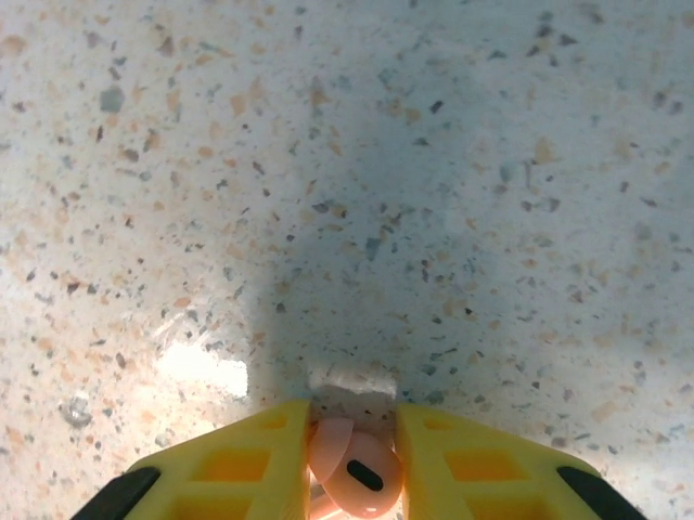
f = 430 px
what's the real distance the surface at (93,467) to the surface at (542,37) Answer: about 5.2 inches
Depth check: is the surface at (564,260) in front of the surface at (93,467) from the camera's point of view? Return a boolean. Answer: true
Is the gap between the camera and the surface at (371,204) smaller than 5 inches? Return a boolean. Answer: true
How far back from the lens is the surface at (298,347)? Answer: about 3.5 inches
